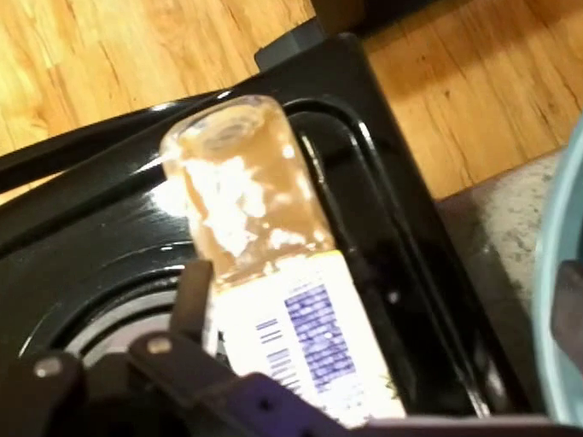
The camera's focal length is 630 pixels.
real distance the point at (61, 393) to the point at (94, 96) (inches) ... 51.5
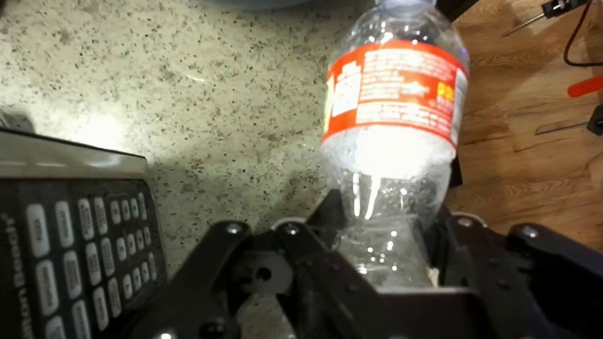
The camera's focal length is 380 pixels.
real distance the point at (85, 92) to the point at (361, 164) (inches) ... 10.5
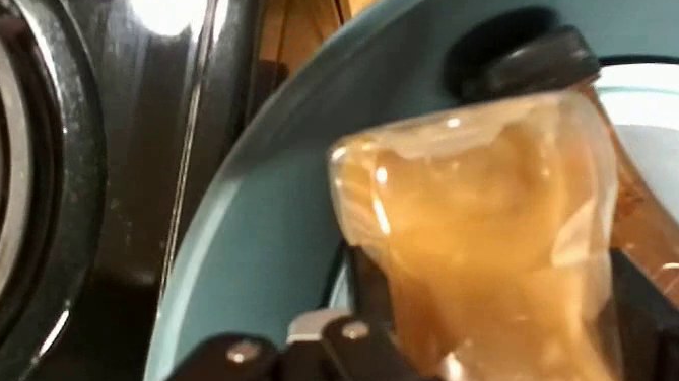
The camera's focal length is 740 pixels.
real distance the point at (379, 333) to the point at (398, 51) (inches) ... 4.2
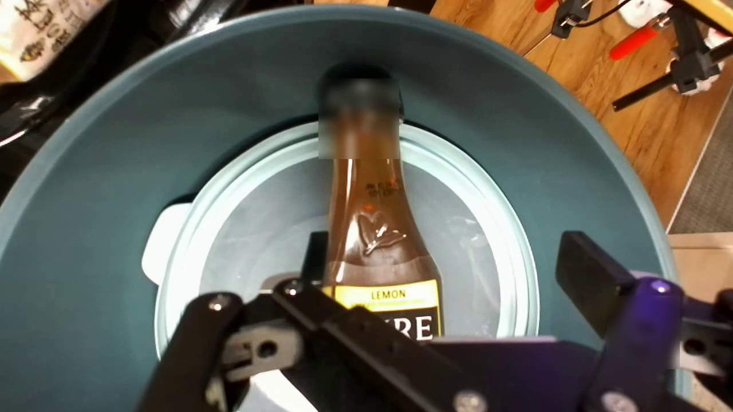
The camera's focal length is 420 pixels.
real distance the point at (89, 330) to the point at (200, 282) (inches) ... 2.2
